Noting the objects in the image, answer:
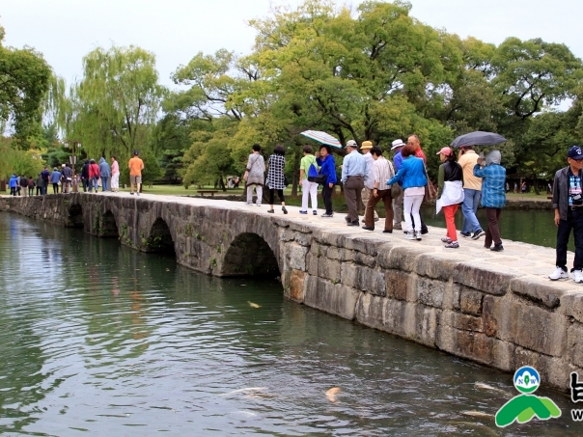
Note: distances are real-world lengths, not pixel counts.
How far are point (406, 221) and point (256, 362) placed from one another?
352cm

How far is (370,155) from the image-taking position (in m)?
12.7

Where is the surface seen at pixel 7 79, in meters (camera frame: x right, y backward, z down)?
(-10.89, -29.43, -5.33)

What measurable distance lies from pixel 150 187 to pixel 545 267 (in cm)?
4921

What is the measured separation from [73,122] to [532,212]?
26612mm

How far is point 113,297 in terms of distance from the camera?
13.6 metres

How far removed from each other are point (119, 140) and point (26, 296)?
33.5 metres

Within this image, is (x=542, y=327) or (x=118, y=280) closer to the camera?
(x=542, y=327)

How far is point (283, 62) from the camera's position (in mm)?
35899

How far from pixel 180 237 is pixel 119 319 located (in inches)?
259

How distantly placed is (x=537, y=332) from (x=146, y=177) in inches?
1869

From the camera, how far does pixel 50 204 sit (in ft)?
106

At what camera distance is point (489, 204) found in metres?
10.1

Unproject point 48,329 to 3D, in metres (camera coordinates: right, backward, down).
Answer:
(-3.45, -10.90, 1.58)

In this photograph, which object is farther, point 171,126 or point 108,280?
point 171,126

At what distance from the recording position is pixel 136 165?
77.8 feet

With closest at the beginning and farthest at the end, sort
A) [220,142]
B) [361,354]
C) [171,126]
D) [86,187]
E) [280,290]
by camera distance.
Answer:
[361,354]
[280,290]
[86,187]
[220,142]
[171,126]

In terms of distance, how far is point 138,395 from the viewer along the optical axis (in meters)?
7.88

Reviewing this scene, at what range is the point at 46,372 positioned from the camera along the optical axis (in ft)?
28.6

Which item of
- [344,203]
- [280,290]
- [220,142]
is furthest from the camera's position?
[220,142]

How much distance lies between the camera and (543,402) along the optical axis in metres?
6.94

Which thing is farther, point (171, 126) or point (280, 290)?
point (171, 126)

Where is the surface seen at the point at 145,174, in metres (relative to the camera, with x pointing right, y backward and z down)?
(-10.01, -52.36, -3.04)
